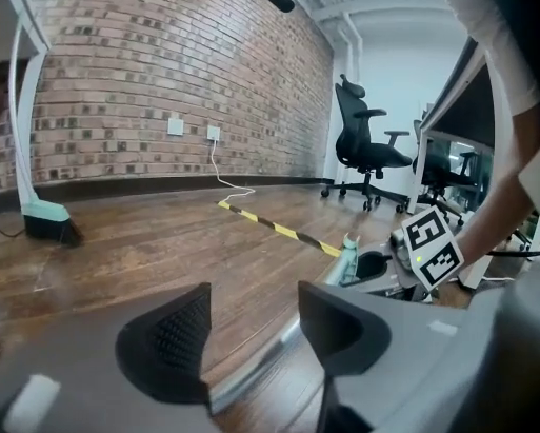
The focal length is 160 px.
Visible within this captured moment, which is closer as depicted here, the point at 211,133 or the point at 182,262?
the point at 182,262

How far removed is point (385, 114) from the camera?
30.55 inches

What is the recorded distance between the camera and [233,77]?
33.98 inches

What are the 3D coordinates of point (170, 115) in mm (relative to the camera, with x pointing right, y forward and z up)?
(-545, 678, 556)

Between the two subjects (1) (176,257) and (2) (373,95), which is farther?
(2) (373,95)

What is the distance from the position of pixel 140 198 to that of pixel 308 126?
1902 mm

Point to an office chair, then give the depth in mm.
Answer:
[368, 153], 1025 mm

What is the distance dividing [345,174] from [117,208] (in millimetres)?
2543

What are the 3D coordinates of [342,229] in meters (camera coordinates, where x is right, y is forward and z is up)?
(0.294, 0.620, -0.053)

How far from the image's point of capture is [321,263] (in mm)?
373

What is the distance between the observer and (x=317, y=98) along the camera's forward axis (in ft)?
5.770

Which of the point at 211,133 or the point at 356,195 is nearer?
the point at 211,133

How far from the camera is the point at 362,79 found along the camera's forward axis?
1.643 meters

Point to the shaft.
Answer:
(264,363)

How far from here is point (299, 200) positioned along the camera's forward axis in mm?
1033

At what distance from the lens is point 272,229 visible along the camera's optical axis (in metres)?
0.535

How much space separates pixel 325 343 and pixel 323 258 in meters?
0.346

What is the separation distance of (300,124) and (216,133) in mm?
1107

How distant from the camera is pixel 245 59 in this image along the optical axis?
871mm
